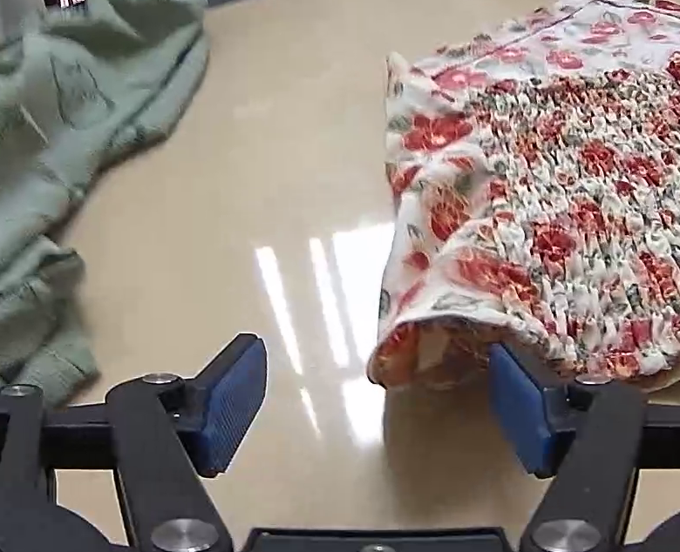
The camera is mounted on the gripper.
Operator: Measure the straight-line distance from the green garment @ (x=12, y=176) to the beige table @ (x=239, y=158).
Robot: ~4.5 in.
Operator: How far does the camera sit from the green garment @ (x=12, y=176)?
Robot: ~11.0 in.
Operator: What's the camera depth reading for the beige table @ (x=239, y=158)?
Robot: ~12.4 in.
